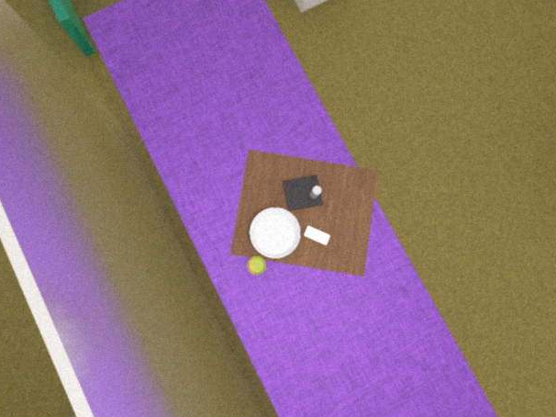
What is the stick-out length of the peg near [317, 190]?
Approx. 2.4 inches
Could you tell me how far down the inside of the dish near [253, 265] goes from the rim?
Approx. 0.3 inches
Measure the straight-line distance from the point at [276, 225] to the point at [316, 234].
Approx. 4.7 inches
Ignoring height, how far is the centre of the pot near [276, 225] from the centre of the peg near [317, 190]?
Approx. 6.6 inches
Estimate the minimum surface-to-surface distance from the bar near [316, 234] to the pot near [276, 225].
Approx. 1.0 inches
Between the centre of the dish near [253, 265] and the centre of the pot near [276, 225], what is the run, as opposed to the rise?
Approx. 4.1 inches
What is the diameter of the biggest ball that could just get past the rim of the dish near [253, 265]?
Approx. 2.1 inches
